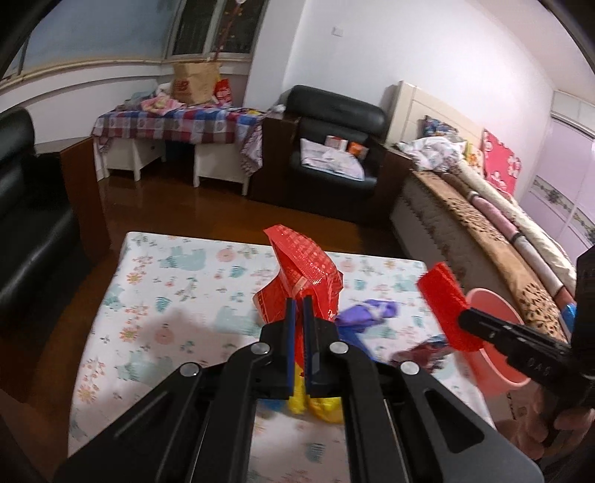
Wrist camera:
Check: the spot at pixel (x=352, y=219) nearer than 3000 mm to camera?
yep
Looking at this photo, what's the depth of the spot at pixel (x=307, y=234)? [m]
1.273 m
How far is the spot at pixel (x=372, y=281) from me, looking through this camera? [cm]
34.8 cm
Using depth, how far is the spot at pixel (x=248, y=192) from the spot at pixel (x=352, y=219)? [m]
0.688 m
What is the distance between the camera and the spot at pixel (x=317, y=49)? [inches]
52.8 in
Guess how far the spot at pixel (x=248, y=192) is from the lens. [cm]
142.4 cm
